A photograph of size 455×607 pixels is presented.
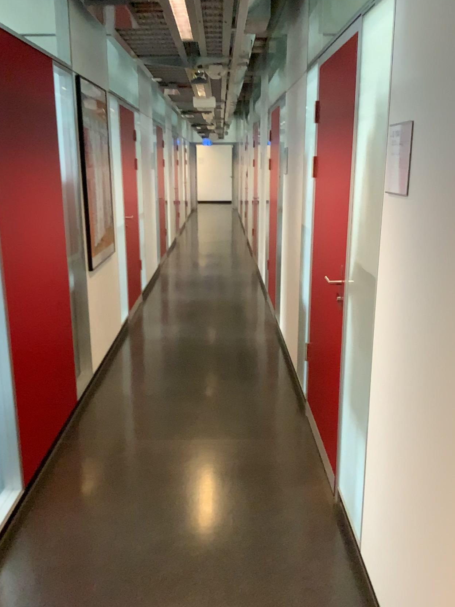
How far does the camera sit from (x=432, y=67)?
1508 mm

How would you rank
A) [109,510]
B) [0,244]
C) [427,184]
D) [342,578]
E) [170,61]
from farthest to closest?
[170,61], [109,510], [0,244], [342,578], [427,184]

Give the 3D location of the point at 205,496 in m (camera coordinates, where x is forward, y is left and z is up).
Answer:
(2.86, 0.11, -0.95)

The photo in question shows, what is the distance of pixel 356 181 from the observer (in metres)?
2.37

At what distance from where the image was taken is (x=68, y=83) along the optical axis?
3.60m

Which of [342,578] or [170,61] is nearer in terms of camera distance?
[342,578]

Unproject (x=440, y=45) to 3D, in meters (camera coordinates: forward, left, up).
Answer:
(1.45, -0.53, 0.64)

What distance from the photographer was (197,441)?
342cm

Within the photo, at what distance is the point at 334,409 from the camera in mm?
3147

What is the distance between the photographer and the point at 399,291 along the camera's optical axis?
5.95 ft

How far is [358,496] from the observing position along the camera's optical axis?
7.70 ft

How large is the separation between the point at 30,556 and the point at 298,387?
6.67ft

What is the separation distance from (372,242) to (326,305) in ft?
3.46

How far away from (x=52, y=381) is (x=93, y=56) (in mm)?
2560

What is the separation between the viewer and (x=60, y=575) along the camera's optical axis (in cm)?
230

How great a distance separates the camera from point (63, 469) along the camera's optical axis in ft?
10.2

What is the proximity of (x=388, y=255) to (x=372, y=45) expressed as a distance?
2.65 ft

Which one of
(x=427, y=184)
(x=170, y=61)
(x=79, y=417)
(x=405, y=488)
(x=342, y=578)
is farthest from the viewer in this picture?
(x=170, y=61)

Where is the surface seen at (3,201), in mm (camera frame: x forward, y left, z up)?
(2593, 995, 454)

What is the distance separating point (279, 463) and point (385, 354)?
1424 millimetres

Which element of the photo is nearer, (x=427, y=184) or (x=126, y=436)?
(x=427, y=184)

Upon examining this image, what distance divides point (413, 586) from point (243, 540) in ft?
3.29

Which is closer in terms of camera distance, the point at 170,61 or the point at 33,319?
the point at 33,319
